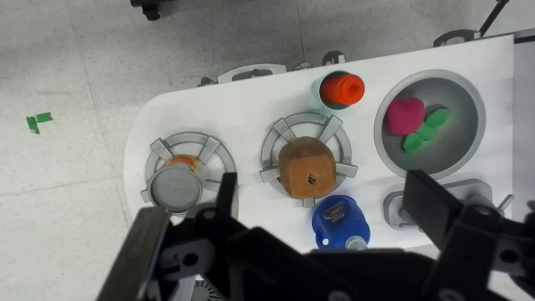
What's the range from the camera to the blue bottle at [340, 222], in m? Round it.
Somewhere near 0.40 metres.

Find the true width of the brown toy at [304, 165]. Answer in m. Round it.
roughly 0.08 metres

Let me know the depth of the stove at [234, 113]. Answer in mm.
Roughly 445 millimetres.

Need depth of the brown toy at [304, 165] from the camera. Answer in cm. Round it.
Depth: 39 centimetres.

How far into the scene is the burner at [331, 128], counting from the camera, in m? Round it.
0.43 metres.

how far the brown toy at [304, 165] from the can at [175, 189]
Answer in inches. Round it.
About 6 inches.

